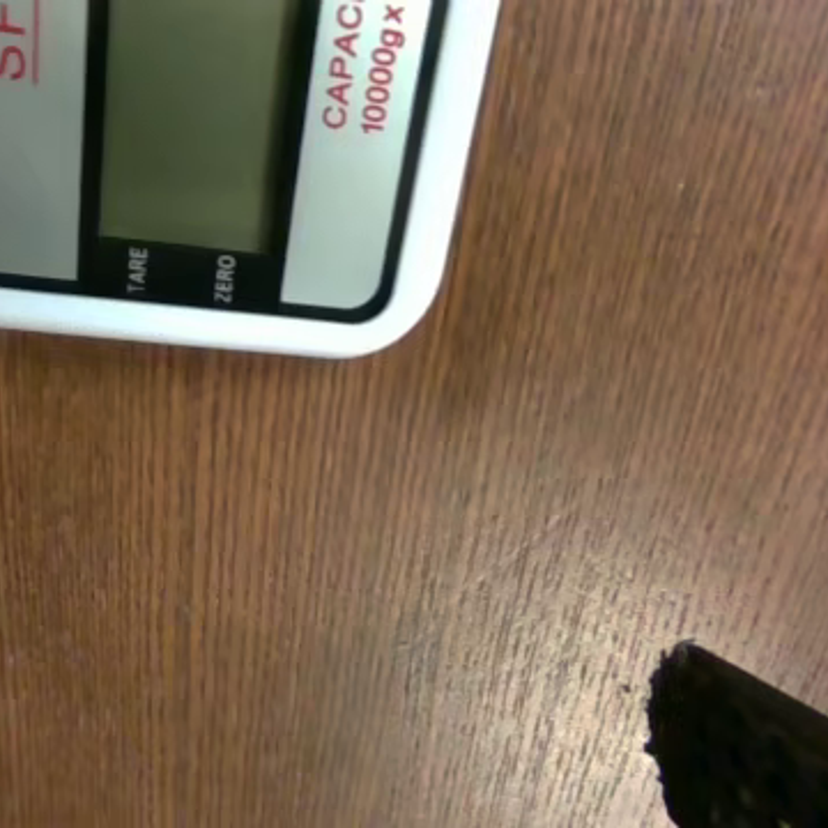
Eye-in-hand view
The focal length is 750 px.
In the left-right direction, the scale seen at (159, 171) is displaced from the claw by 1.7 cm to the left.
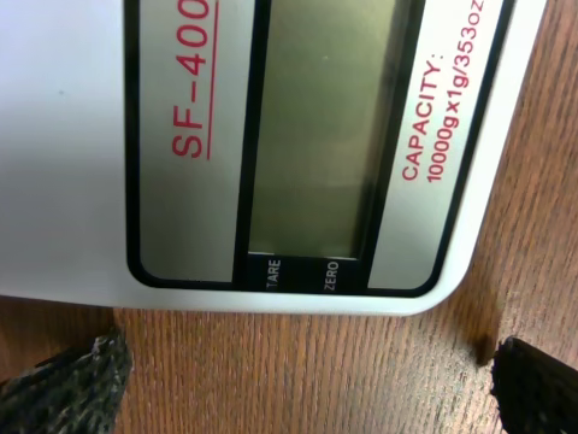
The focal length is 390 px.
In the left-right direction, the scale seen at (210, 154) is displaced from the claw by 1.6 cm to the left.
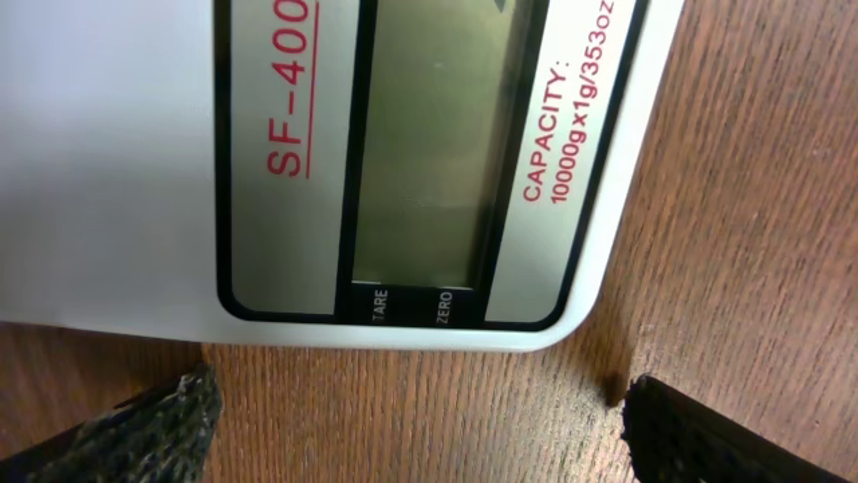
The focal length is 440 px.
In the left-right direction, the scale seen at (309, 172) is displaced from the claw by 1.6 cm to the left.
